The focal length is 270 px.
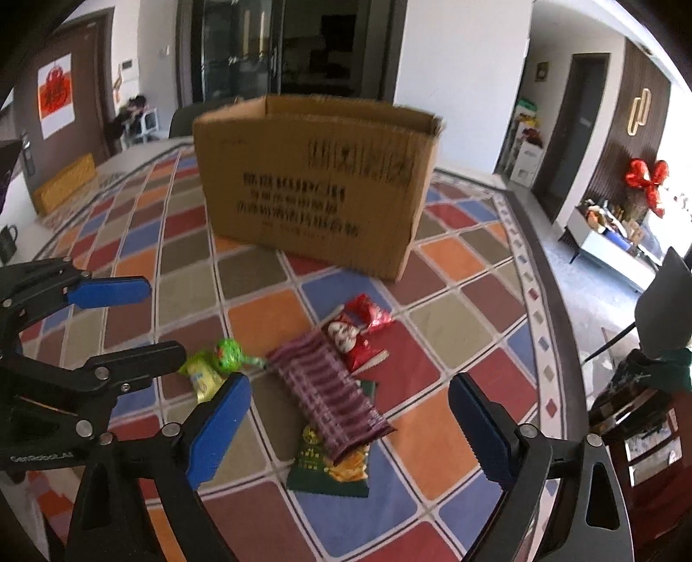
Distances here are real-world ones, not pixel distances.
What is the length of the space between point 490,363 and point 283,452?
7.35 inches

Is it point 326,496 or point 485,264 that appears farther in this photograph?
point 485,264

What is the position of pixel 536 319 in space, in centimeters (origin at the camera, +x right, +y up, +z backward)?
(21.5, -2.4, -25.2)

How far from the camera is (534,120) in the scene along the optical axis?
7.585ft

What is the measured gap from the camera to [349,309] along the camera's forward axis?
23.3cm

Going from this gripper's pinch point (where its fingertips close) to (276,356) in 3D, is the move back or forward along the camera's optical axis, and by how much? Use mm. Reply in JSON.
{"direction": "forward", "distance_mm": 57}

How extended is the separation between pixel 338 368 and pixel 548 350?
0.225 meters

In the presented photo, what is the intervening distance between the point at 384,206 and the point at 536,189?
356.6cm

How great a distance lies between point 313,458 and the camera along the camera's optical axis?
14.7 centimetres

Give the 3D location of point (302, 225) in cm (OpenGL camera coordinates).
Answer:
(-4.5, 6.9, -24.6)

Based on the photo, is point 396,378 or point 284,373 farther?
point 396,378

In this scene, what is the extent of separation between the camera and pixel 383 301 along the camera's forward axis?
25.1cm

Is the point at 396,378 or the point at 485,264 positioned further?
the point at 485,264

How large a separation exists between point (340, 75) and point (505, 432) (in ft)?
12.150

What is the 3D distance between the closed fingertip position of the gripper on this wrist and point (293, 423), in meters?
0.077

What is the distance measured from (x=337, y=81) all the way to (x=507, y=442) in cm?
352.8

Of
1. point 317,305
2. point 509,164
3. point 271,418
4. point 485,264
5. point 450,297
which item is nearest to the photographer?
point 271,418

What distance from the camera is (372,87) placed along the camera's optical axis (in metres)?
1.160

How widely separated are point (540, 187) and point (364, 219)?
3558mm

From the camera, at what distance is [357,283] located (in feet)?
0.865

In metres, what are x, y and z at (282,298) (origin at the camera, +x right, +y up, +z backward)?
(-0.062, -0.001, -0.243)

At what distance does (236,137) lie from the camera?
0.620ft

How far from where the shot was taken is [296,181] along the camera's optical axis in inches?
8.24

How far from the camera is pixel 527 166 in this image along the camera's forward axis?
2.506 meters

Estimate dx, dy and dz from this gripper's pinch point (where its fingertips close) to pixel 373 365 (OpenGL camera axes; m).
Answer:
(0.018, -0.017, -0.076)

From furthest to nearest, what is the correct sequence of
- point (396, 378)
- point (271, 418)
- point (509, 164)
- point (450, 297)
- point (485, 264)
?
point (509, 164)
point (485, 264)
point (450, 297)
point (396, 378)
point (271, 418)

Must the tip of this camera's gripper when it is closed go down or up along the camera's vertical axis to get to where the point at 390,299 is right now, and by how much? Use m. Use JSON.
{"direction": "up", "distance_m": 0.035}
